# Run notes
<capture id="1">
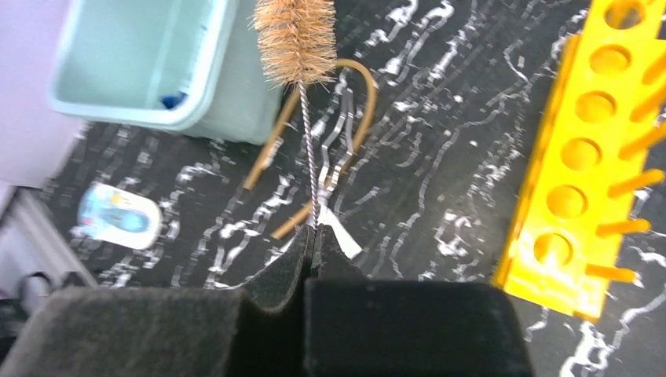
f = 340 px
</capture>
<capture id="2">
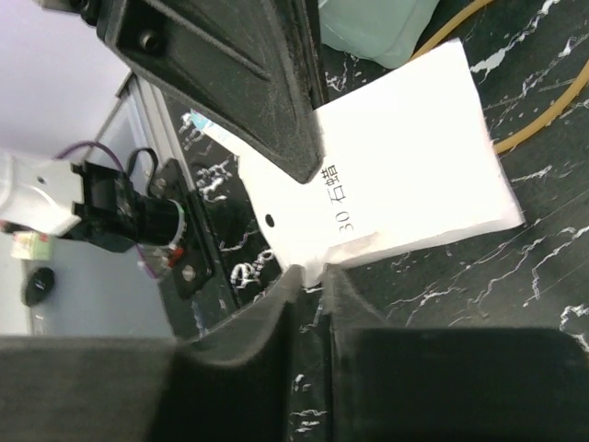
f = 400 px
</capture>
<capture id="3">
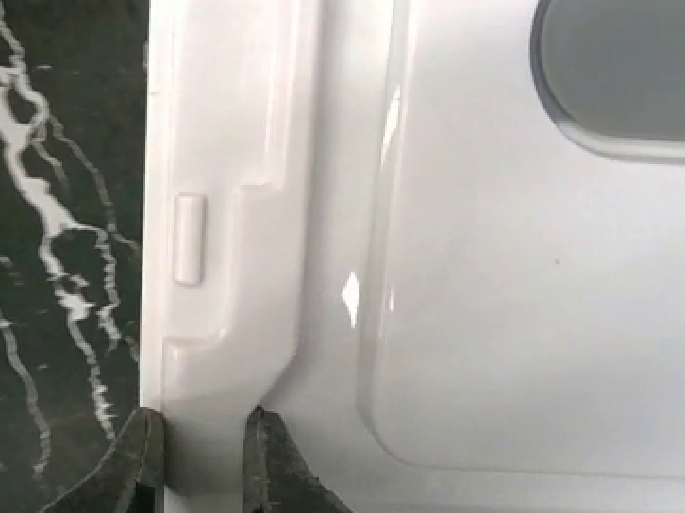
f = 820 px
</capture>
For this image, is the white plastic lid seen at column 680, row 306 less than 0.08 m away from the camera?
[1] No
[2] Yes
[1]
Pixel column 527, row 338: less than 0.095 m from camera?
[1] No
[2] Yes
[1]
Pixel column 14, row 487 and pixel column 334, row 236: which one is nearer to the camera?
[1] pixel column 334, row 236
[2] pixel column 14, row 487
[1]
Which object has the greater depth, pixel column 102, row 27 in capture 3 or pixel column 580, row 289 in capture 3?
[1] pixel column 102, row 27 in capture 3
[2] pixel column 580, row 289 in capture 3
[1]
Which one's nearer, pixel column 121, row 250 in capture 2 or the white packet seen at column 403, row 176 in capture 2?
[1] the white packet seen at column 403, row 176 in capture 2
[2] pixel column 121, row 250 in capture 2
[1]
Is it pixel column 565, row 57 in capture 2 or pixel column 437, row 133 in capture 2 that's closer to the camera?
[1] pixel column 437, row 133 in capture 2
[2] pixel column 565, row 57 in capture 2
[1]
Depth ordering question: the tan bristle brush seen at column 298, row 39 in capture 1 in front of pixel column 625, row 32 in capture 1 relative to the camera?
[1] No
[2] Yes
[2]
